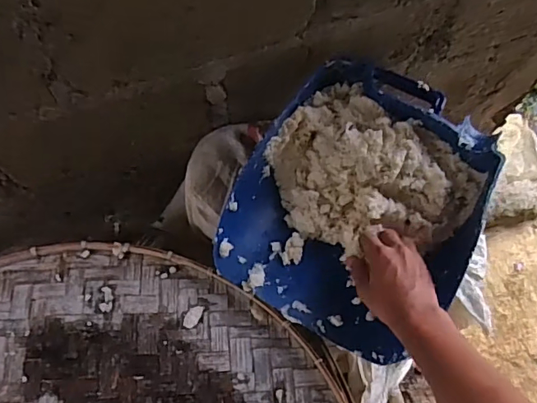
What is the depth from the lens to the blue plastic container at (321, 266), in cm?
67.4
